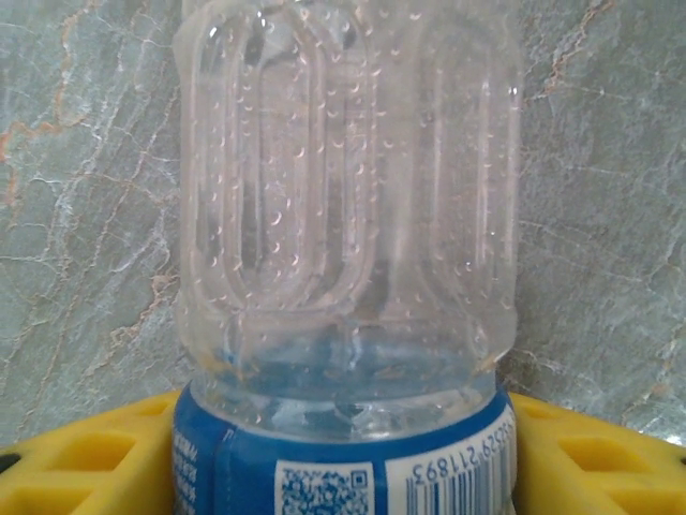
viewer distance to pixel (353,443) - 62 mm
range to pixel (175,93) - 134 mm
measured depth of pixel (169,279) - 132 mm
camera-to-pixel (455,436) distance - 65 mm
straight-line distance pixel (353,443) to pixel (110,287) - 111 mm
distance from camera to pixel (110,287) - 138 mm
